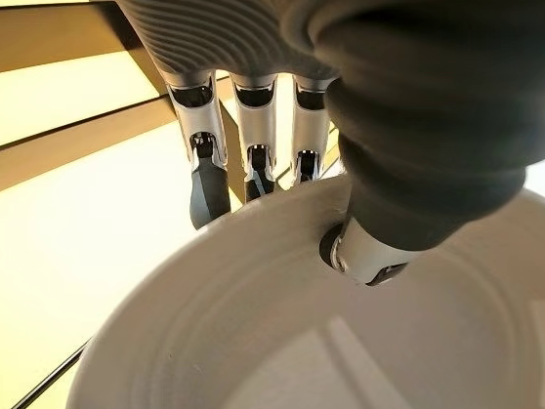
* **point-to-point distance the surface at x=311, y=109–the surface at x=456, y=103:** 94 millimeters.
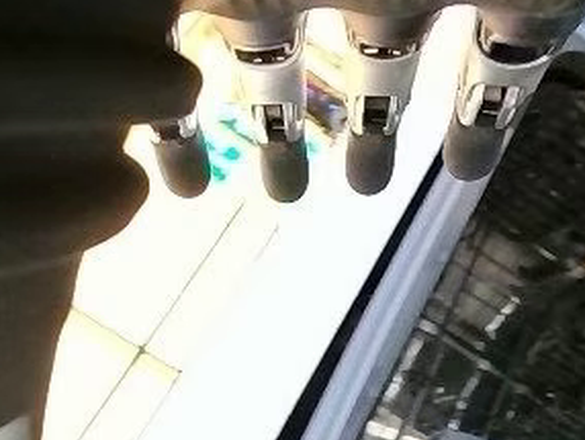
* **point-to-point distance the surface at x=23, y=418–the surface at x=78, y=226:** 27 millimeters.
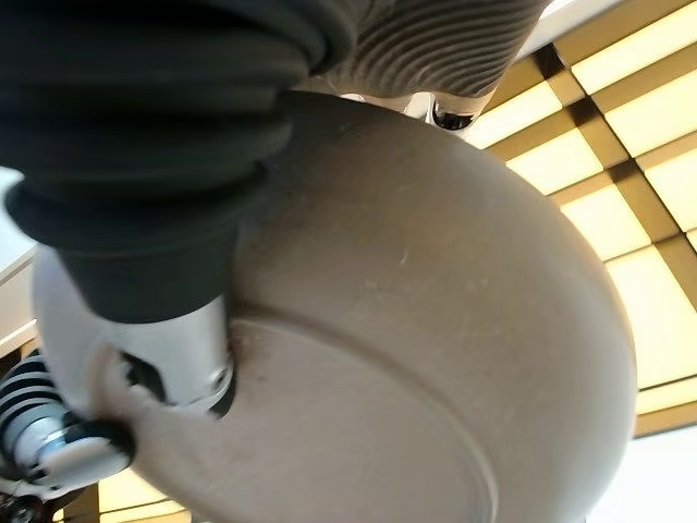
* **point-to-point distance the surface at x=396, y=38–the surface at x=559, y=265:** 71 millimeters.
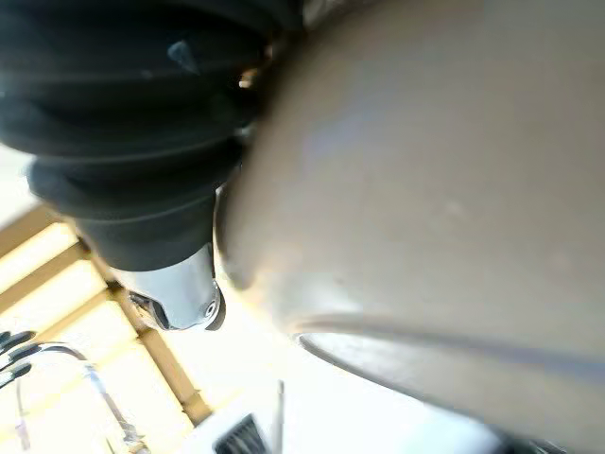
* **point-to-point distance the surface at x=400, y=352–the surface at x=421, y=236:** 29 millimeters.
